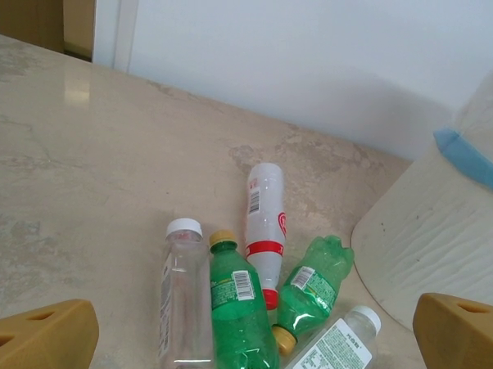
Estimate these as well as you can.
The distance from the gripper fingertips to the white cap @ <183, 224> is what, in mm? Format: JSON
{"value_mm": 271}
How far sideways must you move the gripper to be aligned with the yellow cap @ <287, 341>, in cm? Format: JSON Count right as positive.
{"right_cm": 3.7}
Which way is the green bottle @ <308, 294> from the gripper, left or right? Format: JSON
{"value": "right"}
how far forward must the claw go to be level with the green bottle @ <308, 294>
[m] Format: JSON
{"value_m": 0.204}
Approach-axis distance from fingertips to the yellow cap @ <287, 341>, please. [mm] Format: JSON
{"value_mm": 164}
